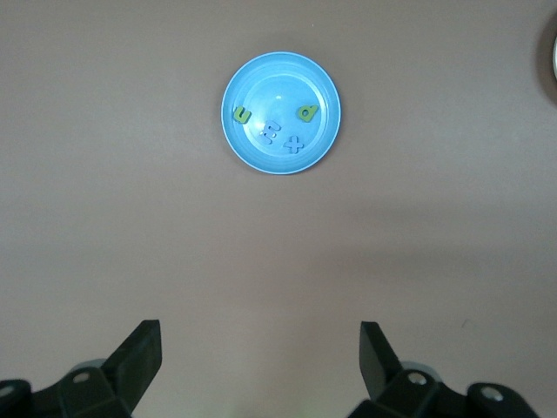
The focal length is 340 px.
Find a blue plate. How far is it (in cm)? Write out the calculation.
Pixel: (281, 102)
Edge pixels: (238, 70), (323, 155)
Size in the image = √((323 - 238)² + (155 - 70)²) = 120 px
True size ≈ 19.9 cm
Distance = focal length · true size / size in the image = 340 · 19.9 / 120 = 56.4 cm
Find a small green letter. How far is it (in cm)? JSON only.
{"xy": [306, 112], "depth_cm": 57.5}
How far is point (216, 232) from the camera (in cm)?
61.6
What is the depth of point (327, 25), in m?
0.561
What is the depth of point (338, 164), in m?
0.591
